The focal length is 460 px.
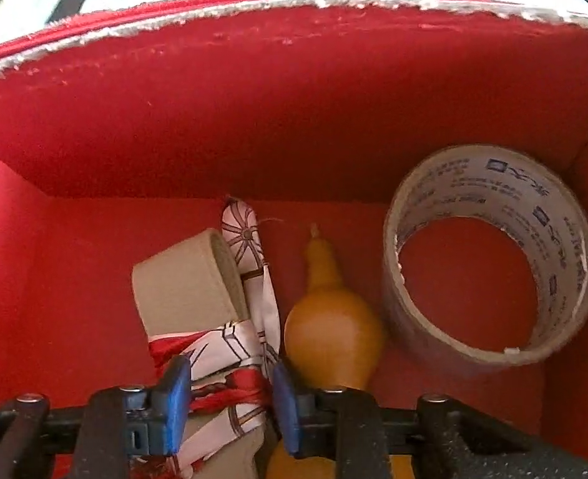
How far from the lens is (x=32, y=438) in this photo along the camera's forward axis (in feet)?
0.219

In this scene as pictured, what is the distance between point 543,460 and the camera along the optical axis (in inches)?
2.48

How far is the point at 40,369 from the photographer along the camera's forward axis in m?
0.225

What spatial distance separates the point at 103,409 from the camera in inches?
3.10

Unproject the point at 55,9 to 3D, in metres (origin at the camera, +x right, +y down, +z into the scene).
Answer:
(-0.217, -0.220, 0.358)

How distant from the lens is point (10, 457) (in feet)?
0.192

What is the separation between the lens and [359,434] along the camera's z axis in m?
0.076

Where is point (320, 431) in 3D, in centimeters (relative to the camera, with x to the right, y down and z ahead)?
(0.6, 3.9, 9.0)

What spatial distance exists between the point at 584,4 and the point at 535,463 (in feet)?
1.095

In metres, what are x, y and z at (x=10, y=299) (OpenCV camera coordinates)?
(-0.167, 0.035, 0.238)

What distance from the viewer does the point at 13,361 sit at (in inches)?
9.11

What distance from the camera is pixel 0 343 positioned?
9.05 inches

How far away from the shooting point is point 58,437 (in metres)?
0.076
